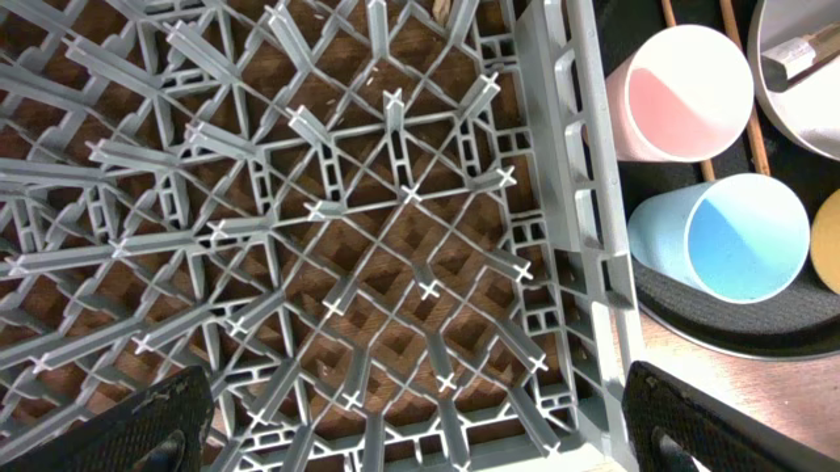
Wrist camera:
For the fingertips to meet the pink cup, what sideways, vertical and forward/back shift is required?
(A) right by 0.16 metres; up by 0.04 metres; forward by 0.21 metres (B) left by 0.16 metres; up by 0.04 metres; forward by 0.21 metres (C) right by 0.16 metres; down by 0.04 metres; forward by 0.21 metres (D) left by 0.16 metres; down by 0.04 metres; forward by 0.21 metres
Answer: (A)
